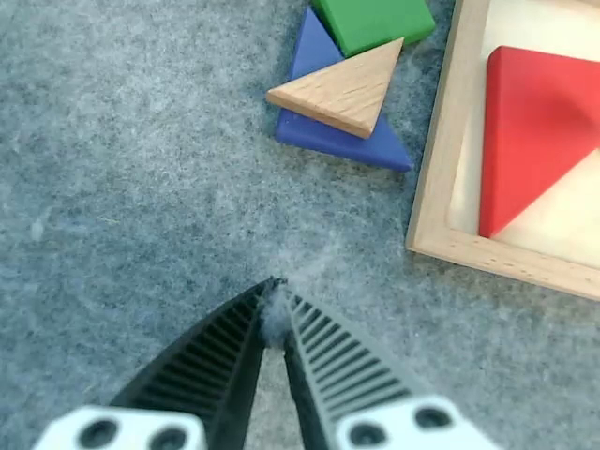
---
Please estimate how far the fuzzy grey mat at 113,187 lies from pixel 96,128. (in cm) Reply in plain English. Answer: The distance from the fuzzy grey mat at 113,187 to pixel 96,128 is 2.1 cm.
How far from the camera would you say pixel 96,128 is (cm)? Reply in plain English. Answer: Pixel 96,128 is at a depth of 14.1 cm.
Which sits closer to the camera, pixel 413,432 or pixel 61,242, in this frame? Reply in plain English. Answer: Comparing pixel 413,432 with pixel 61,242, the nearer to the camera is pixel 413,432.
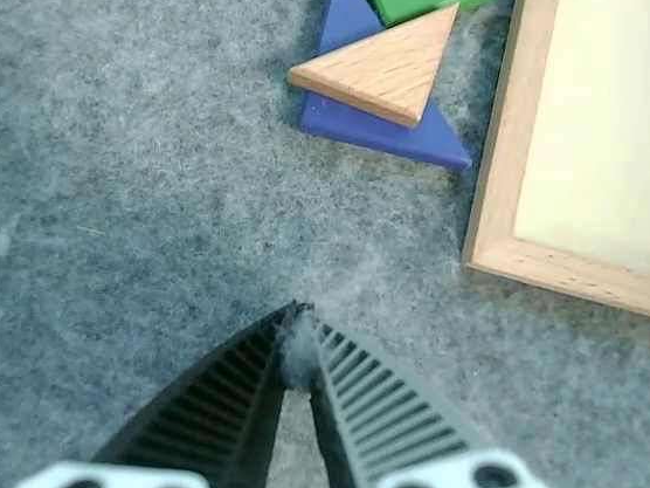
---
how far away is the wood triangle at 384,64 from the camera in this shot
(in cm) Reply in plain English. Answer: The camera sees the wood triangle at 384,64 at a depth of 13.1 cm.
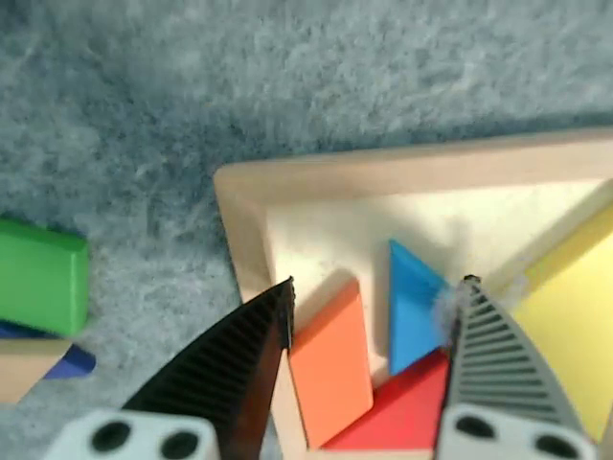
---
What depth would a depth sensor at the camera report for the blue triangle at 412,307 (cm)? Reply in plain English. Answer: From the lens, the blue triangle at 412,307 is about 12.8 cm away.
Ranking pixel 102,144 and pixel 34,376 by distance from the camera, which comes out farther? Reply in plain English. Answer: Of the two, pixel 102,144 and pixel 34,376, the farther is pixel 34,376.
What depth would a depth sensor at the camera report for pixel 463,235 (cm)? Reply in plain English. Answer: From where the picture was taken, pixel 463,235 is about 12.2 cm away.
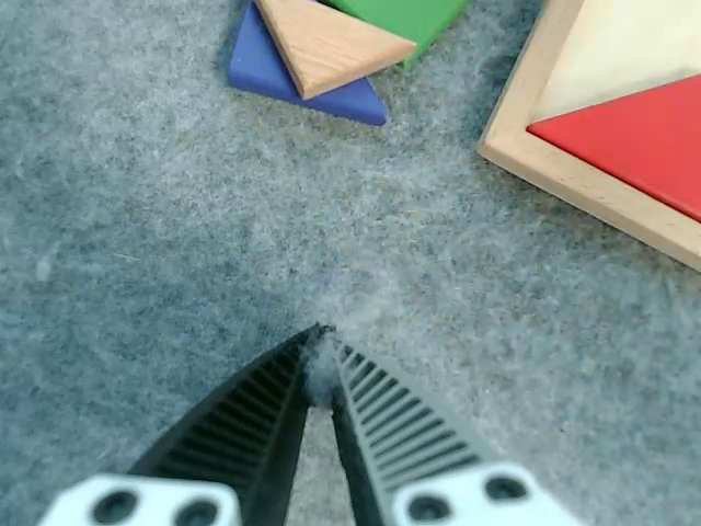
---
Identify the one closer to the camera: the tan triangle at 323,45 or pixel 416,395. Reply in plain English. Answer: Weighing the tan triangle at 323,45 against pixel 416,395 for camera distance, the nearer is pixel 416,395.
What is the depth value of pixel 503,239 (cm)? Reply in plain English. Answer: From the lens, pixel 503,239 is about 14.7 cm away.
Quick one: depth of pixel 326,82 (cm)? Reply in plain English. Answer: Pixel 326,82 has a depth from the camera of 13.4 cm.
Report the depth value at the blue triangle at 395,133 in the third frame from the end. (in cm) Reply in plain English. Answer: From where the picture was taken, the blue triangle at 395,133 in the third frame from the end is about 13.8 cm away.
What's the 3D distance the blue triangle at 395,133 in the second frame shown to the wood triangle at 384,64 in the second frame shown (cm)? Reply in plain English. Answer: A string stretched from the blue triangle at 395,133 in the second frame shown to the wood triangle at 384,64 in the second frame shown would measure 1.7 cm.
